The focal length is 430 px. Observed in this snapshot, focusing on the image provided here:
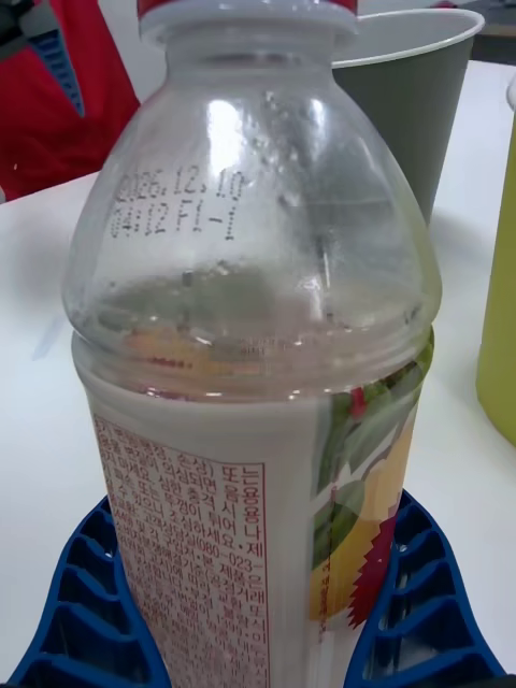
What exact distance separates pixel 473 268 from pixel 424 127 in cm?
18.3

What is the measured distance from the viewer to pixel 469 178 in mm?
612

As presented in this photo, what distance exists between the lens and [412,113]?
34.5 cm

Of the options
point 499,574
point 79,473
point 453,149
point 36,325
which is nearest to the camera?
point 499,574

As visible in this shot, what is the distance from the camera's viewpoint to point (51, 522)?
319mm

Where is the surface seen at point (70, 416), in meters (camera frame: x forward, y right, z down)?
(0.398, -0.173, 0.065)

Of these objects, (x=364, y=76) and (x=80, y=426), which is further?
(x=80, y=426)

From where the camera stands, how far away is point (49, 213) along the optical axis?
76.4 centimetres

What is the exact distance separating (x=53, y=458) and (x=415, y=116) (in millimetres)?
422

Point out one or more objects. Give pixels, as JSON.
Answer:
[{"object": "shoulder", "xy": [177, 205]}]

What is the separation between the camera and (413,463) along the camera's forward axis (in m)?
0.32

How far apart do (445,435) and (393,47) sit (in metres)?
0.42

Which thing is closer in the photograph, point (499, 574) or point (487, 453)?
point (499, 574)

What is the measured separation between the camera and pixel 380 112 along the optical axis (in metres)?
0.34

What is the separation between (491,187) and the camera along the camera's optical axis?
584 mm

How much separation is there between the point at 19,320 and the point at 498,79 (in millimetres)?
1009

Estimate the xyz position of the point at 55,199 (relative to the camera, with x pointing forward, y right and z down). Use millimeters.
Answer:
(811, -383, -286)

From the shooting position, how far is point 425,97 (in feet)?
1.12
